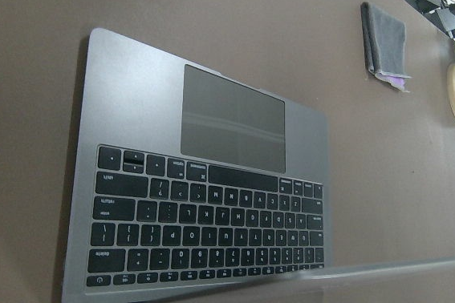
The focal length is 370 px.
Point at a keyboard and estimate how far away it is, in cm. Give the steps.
Pixel: (176, 220)
Edges: (203, 281), (214, 164)
Size in the image = √((214 − 203)² + (281 − 164)²) = 118 px
Physical size ≈ 10.5 cm
Distance from the camera = focal length × physical size ÷ size in the image = 370 × 10.5 ÷ 118 = 32.9 cm
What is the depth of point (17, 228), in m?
0.244
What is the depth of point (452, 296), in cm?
70.5
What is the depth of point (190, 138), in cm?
33.6
